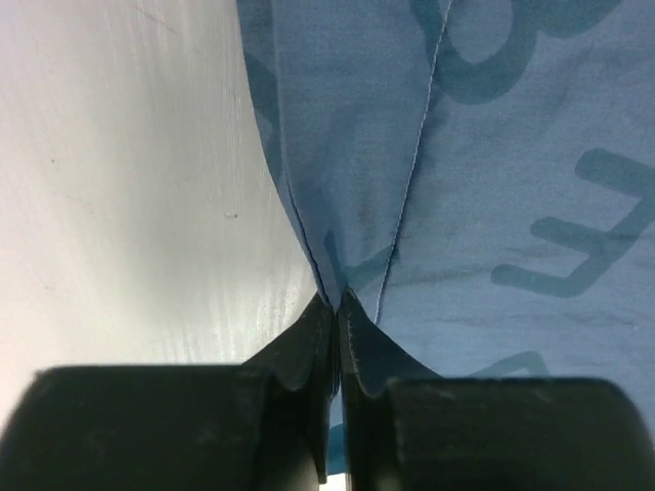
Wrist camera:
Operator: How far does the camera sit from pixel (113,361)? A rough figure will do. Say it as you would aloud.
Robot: seven inches
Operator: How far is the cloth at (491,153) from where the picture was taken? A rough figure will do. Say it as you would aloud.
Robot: five inches
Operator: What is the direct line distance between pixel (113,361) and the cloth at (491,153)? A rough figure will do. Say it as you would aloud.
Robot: seven inches
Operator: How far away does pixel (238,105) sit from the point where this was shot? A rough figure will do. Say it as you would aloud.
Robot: four inches
